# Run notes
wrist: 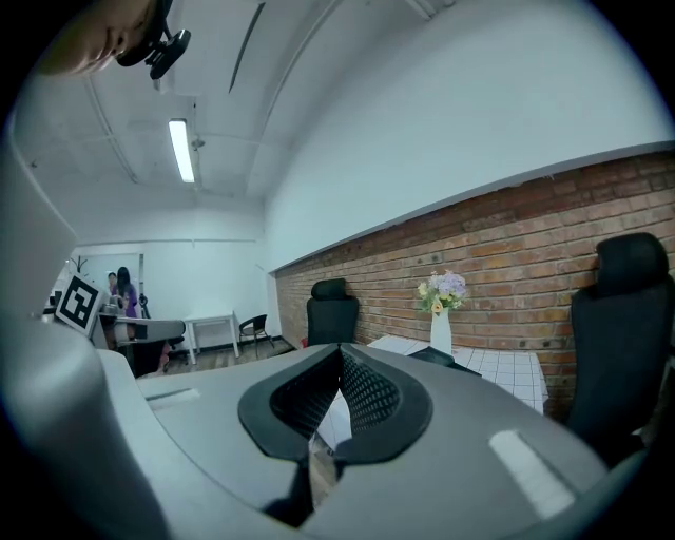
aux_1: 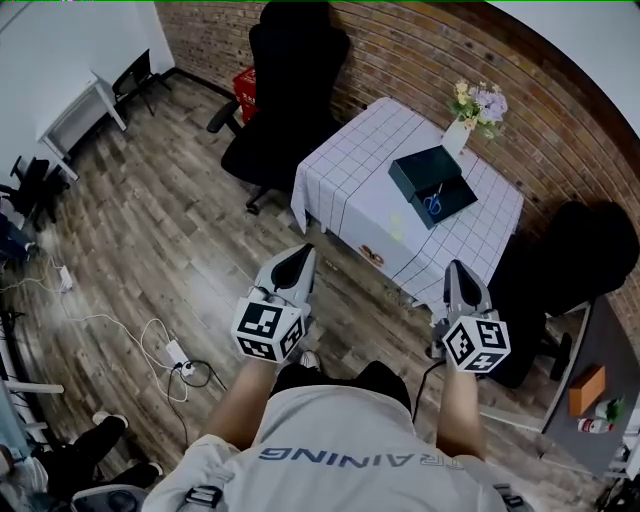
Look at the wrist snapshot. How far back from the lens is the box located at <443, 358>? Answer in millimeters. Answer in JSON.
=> {"estimate_mm": 469}
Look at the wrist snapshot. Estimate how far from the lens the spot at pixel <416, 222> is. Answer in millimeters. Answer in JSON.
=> {"estimate_mm": 787}
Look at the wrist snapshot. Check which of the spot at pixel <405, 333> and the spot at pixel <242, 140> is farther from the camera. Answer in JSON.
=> {"estimate": "spot at pixel <242, 140>"}
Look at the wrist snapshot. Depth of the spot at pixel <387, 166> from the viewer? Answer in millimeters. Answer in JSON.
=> {"estimate_mm": 745}
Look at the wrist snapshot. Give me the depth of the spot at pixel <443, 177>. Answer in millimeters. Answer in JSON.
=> {"estimate_mm": 532}
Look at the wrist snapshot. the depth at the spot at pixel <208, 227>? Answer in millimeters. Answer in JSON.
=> {"estimate_mm": 2504}
